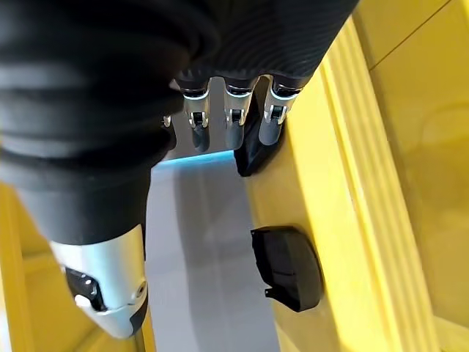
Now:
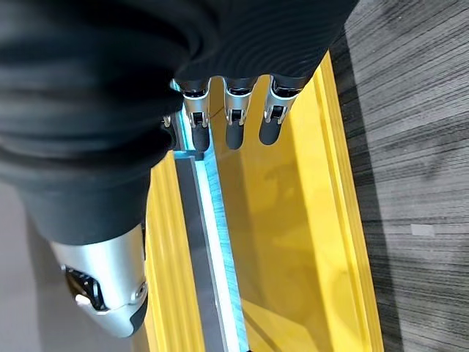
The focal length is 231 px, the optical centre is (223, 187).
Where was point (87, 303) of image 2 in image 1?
on the gripper
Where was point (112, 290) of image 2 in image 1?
on the gripper
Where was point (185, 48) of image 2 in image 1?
on the gripper
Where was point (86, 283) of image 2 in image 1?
on the gripper
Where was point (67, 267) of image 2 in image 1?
on the gripper
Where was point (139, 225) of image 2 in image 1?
on the gripper
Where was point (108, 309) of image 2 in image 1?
on the gripper
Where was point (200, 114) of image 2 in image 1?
on the gripper
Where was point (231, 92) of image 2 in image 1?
on the gripper
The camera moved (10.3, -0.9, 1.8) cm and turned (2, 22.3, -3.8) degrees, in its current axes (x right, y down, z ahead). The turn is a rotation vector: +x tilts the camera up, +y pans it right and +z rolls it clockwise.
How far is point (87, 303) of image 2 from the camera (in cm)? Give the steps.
Match in image 1: it moves with the camera, so can't triangulate
Depth by eye ≈ 7.6 cm
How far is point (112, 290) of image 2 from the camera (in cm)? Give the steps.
Match in image 1: it moves with the camera, so can't triangulate
Depth by eye ≈ 7.6 cm
